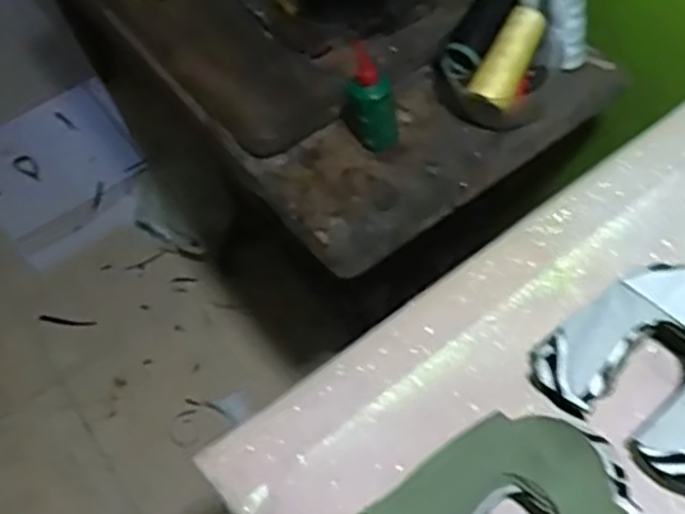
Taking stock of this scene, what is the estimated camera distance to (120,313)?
1.719m

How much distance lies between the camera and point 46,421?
1.596 metres

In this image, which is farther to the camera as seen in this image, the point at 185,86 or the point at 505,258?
the point at 185,86

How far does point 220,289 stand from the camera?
66.47 inches

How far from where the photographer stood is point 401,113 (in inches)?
33.50

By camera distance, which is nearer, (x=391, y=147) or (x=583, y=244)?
(x=583, y=244)

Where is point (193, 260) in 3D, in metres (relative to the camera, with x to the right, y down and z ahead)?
(-0.305, 0.008, 1.724)

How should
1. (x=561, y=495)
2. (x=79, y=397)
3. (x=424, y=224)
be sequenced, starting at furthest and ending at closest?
(x=79, y=397), (x=424, y=224), (x=561, y=495)

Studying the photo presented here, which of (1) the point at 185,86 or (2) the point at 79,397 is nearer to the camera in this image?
(1) the point at 185,86

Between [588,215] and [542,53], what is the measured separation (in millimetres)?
202

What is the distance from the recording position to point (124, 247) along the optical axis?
1.832 metres

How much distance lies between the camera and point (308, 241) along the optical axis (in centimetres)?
78.5

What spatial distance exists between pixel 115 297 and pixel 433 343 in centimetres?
120.3

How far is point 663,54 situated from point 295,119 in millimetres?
409

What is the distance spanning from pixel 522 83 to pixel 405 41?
16.0 centimetres

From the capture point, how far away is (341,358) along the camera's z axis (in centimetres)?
67.4

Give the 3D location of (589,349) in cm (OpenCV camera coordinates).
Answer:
(19.2, 7.2, 59.4)

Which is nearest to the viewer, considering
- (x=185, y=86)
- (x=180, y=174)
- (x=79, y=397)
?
(x=185, y=86)

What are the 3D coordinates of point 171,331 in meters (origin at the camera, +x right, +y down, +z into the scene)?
(-0.334, 0.151, 1.642)

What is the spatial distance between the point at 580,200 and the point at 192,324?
3.537 ft

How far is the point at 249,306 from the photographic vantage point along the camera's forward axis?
5.407ft

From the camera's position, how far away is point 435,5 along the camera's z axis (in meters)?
0.939

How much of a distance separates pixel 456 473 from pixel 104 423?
1.152m
